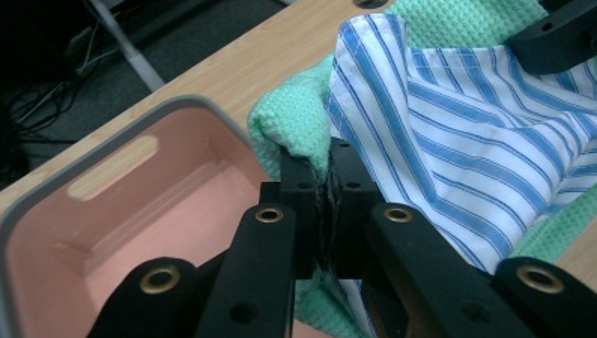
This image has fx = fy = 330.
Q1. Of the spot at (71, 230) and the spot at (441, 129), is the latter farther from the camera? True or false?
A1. false

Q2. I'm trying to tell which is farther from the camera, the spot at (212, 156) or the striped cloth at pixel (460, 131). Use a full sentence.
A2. Comparing the spot at (212, 156) with the striped cloth at pixel (460, 131), the object at greater depth is the spot at (212, 156).

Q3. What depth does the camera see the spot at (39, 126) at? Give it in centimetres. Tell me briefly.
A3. The spot at (39, 126) is at a depth of 140.8 centimeters.

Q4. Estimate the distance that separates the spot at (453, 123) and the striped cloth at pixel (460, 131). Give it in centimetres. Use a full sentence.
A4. Going straight from the spot at (453, 123) to the striped cloth at pixel (460, 131) covers 0.4 centimeters.

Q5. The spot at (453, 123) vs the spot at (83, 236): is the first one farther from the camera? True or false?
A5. false

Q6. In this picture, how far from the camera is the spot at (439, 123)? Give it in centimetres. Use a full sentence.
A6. In camera coordinates, the spot at (439, 123) has a depth of 11.3 centimeters.

